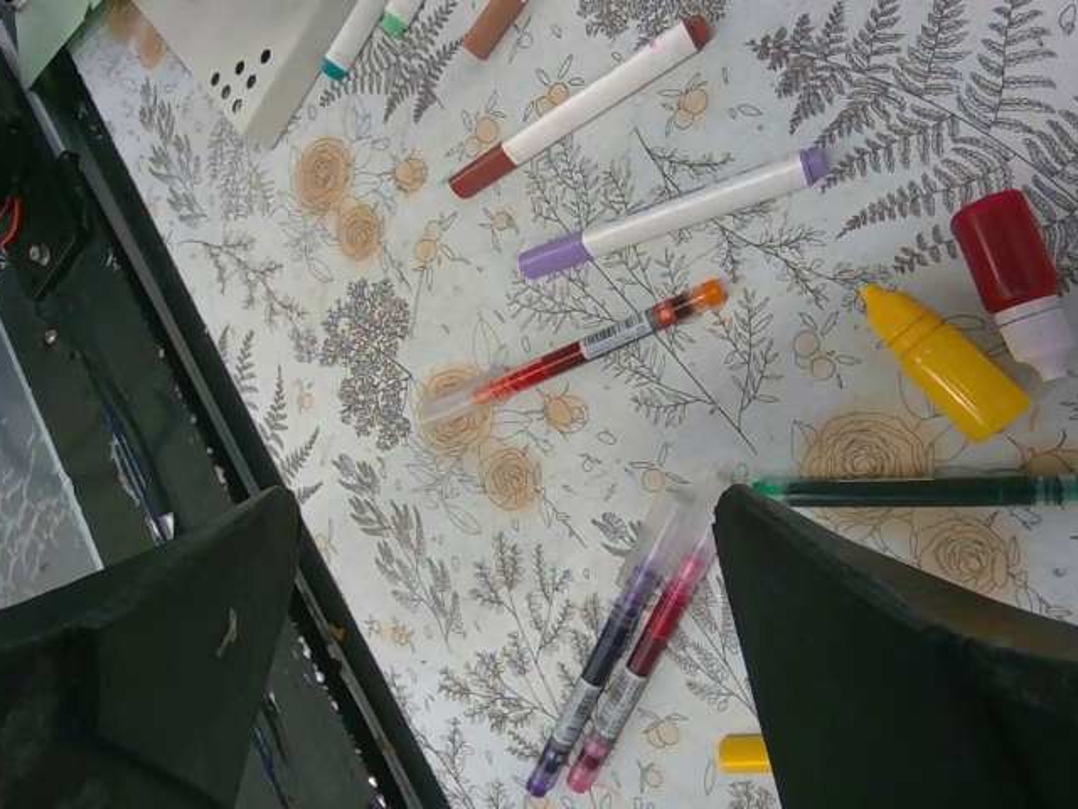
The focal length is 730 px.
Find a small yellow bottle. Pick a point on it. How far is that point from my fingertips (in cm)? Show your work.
Where the fingertips would meet: pixel (506, 502), depth ≈ 14.9 cm
Small yellow bottle: pixel (947, 366), depth ≈ 22.8 cm
Ahead = object depth - fingertip depth = 22.8 - 14.9 = 7.9 cm
Right of the fingertips ≈ 13.8 cm
Down from the fingertips ≈ -3.3 cm
Distance = √(ahead² + right² + down²) = √(7.9² + 13.8² + (-3.3)²) = 16.2 cm
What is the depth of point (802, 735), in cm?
10.6
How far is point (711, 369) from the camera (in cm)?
28.0
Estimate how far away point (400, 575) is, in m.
0.350
